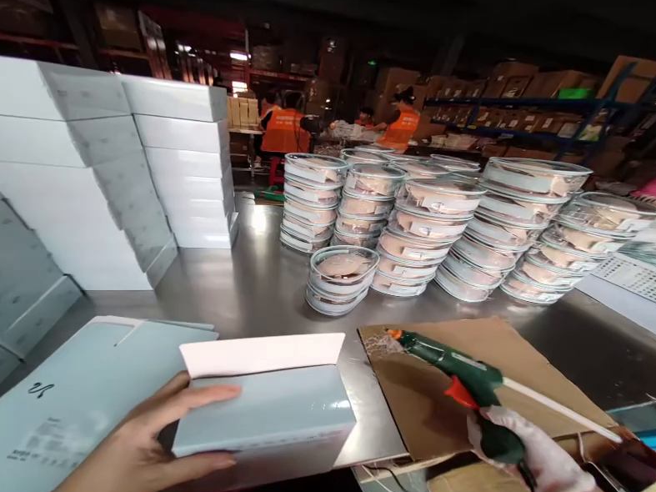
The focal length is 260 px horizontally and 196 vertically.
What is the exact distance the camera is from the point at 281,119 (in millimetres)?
2967

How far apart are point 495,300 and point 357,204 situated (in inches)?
19.43

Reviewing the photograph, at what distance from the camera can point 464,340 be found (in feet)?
1.64

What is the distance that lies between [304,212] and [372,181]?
8.21 inches

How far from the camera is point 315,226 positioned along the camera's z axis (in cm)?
71.1

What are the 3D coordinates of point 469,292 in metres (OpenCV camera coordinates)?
(0.337, 0.148, 0.633)

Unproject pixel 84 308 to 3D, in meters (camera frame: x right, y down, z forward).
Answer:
(-0.509, 0.174, 0.527)

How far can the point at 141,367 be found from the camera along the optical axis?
36.4 cm

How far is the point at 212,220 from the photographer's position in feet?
4.32

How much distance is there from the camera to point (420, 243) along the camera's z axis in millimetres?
544

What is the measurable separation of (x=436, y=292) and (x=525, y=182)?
371 mm

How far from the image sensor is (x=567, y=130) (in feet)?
10.19

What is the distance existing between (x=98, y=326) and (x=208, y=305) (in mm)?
449

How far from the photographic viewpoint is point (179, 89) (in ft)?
1.49

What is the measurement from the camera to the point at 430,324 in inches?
21.94

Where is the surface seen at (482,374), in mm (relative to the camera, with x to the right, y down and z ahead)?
(218, 240, 365)

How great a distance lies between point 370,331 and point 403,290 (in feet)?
0.58
